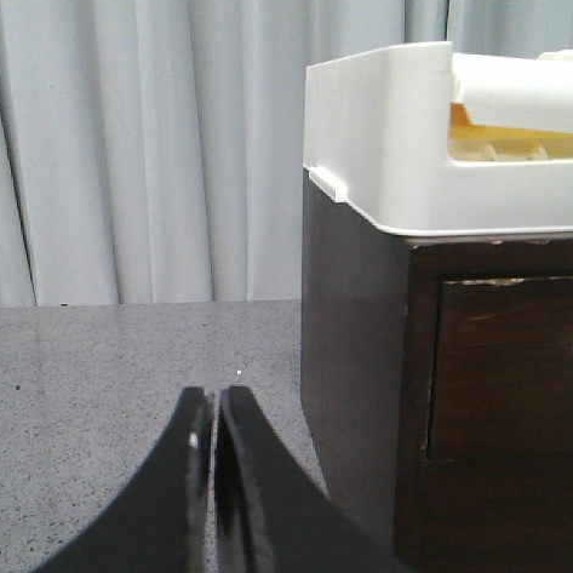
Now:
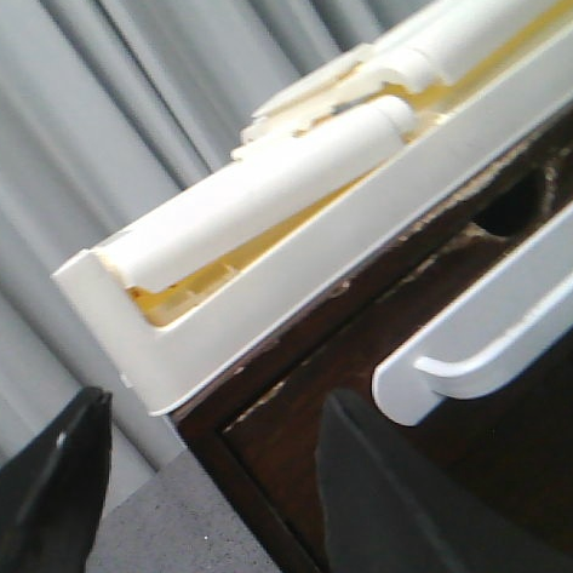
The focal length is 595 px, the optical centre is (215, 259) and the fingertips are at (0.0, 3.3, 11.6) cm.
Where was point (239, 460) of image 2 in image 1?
[437, 313]
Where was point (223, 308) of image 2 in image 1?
[515, 180]
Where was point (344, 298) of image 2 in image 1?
out of view
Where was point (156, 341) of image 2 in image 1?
[443, 167]
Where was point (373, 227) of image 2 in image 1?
out of view
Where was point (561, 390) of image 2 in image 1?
out of view
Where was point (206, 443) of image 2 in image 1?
[423, 280]
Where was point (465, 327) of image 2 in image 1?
out of view
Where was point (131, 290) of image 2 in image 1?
[456, 105]
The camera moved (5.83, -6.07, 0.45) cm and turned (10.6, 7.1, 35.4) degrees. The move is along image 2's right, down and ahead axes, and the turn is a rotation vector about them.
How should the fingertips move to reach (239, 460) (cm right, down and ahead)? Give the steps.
Match in image 1: (437, 313)
Lens distortion: small
Corrected for the turn = (437, 313) rotated by (-10.6, -7.1, -35.4) degrees = (386, 300)
Parallax in y = 300 − 460 = -160 px
Pixels from centre = 300 − 259 = 41 px
Depth = (focal length × move down − pixels from centre × move ahead) ÷ parallax = (595 × (-6.07) − 41 × 0.45) ÷ (-160) = (-3611.65 − 18.45) ÷ (-160) = -3630.1 ÷ (-160) = 22.7 cm
Right of the camera = (x − centre x) × depth ÷ focal length = (239 − 215) × 22.7 ÷ 595 = 0.9 cm
Down from the camera = (y − centre y) × depth ÷ focal length = (460 − 259) × 22.7 ÷ 595 = 7.7 cm
Offset = (right, down, depth) − fingertips = (0.9, 7.7, 22.7) − (0.0, 3.3, 11.6) = (0.9, 4.4, 11.1) cm
Would closing now pinch that exact spot? no
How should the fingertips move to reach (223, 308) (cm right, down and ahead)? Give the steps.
Match in image 1: (515, 180)
Lens distortion: small
Corrected for the turn = (515, 180) rotated by (-10.6, -7.1, -35.4) degrees = (364, 159)
Parallax in y = 159 − 308 = -149 px
Pixels from centre = 159 − 259 = -100 px
Depth = (focal length × move down − pixels from centre × move ahead) ÷ parallax = (595 × (-6.07) − (-100) × 0.45) ÷ (-149) = (-3611.65 − (-45)) ÷ (-149) = -3566.65 ÷ (-149) = 23.9 cm
Right of the camera = (x − centre x) × depth ÷ focal length = (223 − 215) × 23.9 ÷ 595 = 0.3 cm
Down from the camera = (y − centre y) × depth ÷ focal length = (308 − 259) × 23.9 ÷ 595 = 2.0 cm
Offset = (right, down, depth) − fingertips = (0.3, 2.0, 23.9) − (0.0, 3.3, 11.6) = (0.3, -1.3, 12.3) cm
Would closing now pinch that exact spot? no
